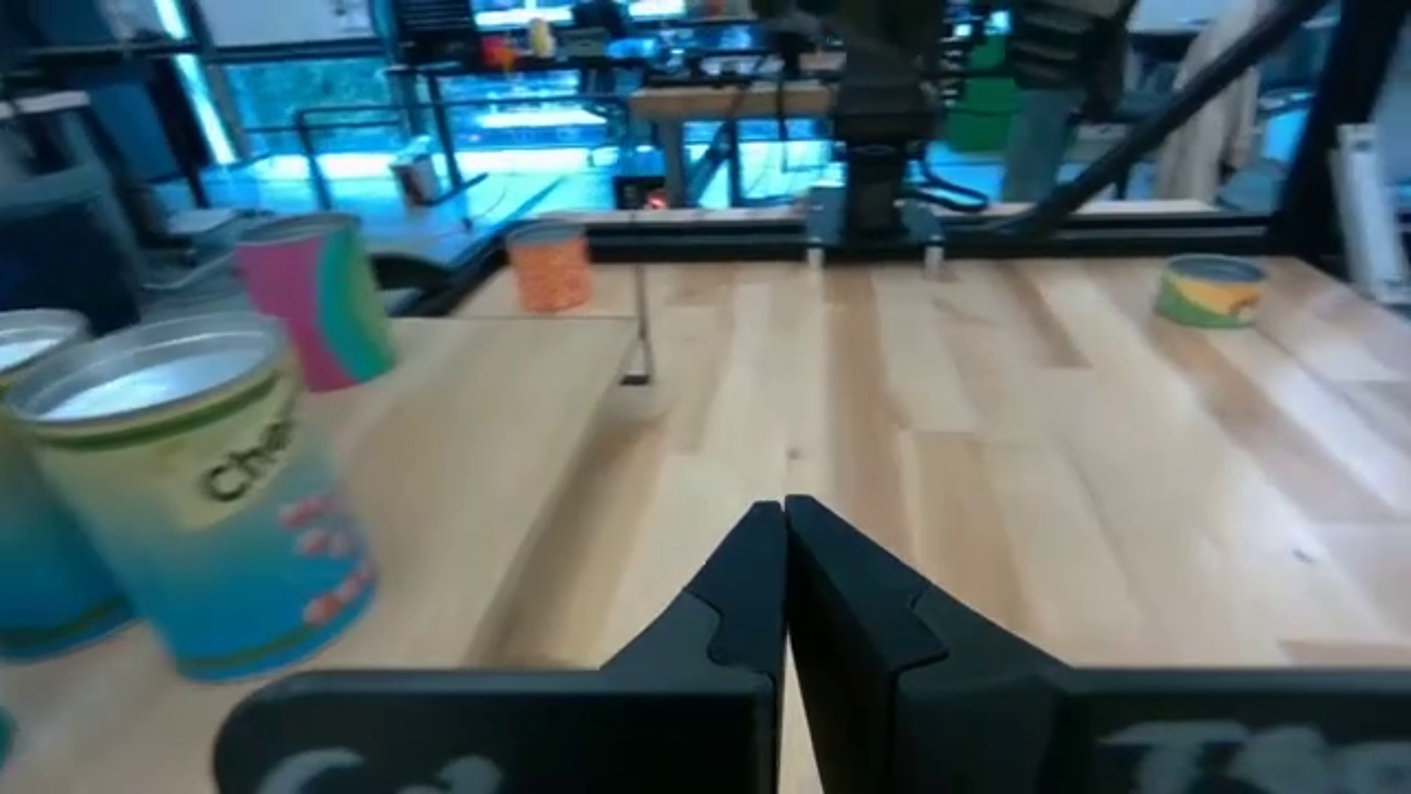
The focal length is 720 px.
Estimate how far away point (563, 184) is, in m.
3.497
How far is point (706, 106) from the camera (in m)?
1.778
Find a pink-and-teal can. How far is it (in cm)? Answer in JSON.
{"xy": [300, 254], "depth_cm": 36.1}
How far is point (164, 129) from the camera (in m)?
3.389
